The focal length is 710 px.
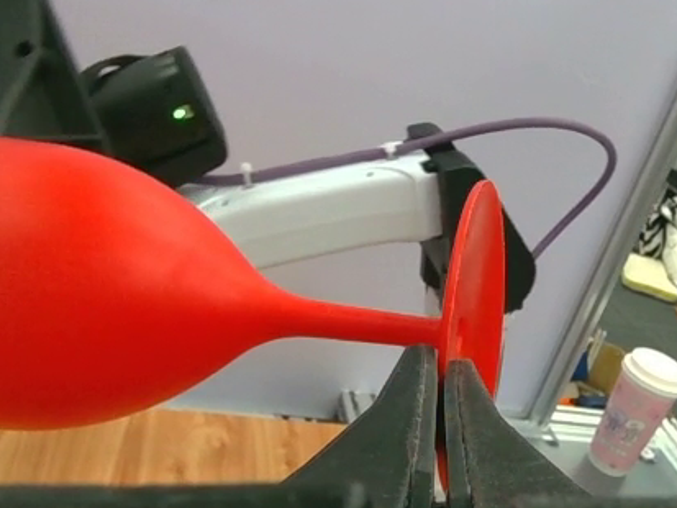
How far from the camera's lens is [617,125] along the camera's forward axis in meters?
0.84

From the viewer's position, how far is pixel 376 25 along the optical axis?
750 millimetres

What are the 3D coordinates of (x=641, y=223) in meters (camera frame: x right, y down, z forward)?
(0.398, -0.040, 0.885)

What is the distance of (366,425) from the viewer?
3.87 inches

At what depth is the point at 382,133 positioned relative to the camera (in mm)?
801

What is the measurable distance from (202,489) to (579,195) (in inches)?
35.10

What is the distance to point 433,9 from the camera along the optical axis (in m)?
0.75

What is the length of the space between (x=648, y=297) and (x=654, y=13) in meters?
3.53

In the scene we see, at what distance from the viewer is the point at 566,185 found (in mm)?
859

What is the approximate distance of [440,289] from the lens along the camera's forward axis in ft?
1.81

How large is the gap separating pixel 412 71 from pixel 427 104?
0.04 meters

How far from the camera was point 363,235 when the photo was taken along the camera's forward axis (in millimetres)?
470

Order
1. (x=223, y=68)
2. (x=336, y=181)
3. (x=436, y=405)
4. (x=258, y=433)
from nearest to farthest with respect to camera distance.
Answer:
1. (x=436, y=405)
2. (x=336, y=181)
3. (x=223, y=68)
4. (x=258, y=433)

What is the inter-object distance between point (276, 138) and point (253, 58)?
8.8 cm

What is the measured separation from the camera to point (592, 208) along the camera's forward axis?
0.88m

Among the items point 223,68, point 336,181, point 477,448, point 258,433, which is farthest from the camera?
point 258,433

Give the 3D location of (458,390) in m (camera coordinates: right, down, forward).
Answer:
(0.019, 0.022, 0.112)

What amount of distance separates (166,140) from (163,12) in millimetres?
363

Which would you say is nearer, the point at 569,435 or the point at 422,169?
the point at 422,169

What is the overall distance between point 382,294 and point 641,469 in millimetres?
465

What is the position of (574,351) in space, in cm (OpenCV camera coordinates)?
(33.6, 13.9, 96.7)

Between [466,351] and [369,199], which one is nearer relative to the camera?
[466,351]

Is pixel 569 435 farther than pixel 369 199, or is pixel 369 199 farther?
pixel 569 435
